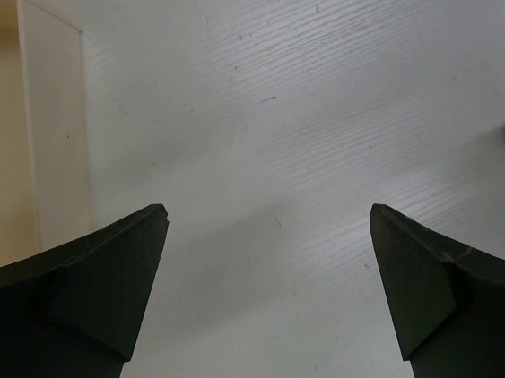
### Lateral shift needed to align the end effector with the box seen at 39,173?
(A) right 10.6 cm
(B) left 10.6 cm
B

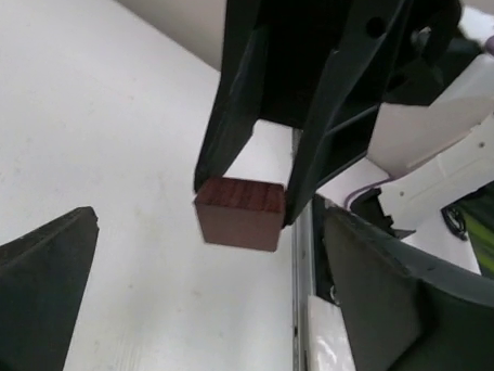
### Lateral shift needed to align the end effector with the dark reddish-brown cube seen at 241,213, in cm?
Right 1.1 cm.

